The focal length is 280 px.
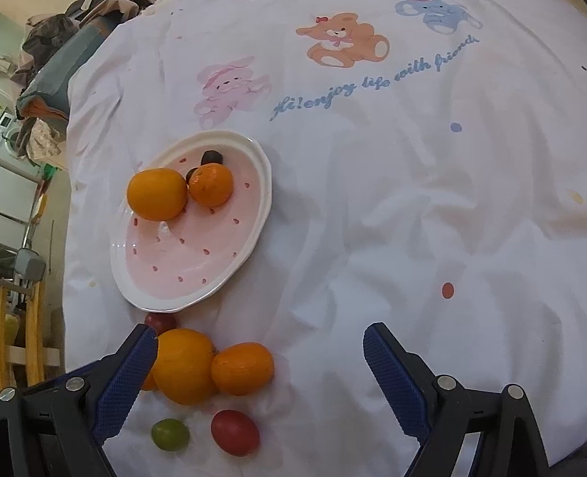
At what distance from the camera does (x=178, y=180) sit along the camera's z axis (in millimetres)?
256

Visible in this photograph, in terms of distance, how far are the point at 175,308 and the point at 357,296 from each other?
5.55 inches

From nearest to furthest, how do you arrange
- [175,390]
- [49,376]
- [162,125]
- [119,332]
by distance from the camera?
[175,390], [119,332], [162,125], [49,376]

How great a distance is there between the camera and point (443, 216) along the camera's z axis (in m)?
0.182

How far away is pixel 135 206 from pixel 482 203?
1.017ft

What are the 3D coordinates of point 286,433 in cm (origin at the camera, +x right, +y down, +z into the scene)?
(-0.1, 13.5, 15.7)

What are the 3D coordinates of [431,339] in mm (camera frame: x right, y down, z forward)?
(91, 63, 153)

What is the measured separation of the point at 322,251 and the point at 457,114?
0.177 m

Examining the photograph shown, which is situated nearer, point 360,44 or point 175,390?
point 175,390

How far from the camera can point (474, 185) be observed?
0.587 ft

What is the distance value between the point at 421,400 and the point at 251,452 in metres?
0.151

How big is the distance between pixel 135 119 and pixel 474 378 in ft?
1.701

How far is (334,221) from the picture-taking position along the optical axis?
0.696 ft

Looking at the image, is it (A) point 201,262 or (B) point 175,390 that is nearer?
(B) point 175,390

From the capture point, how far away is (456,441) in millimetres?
46

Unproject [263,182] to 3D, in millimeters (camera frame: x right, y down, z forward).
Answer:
(-25, -48, 232)

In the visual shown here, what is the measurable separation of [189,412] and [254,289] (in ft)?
0.401

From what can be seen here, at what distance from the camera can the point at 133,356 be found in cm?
7.9

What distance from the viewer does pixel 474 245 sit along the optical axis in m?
0.167

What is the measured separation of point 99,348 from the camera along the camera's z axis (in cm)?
23.3

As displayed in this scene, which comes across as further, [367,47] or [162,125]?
[162,125]

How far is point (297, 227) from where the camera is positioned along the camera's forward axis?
0.219m

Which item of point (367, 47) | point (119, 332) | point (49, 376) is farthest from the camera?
point (49, 376)
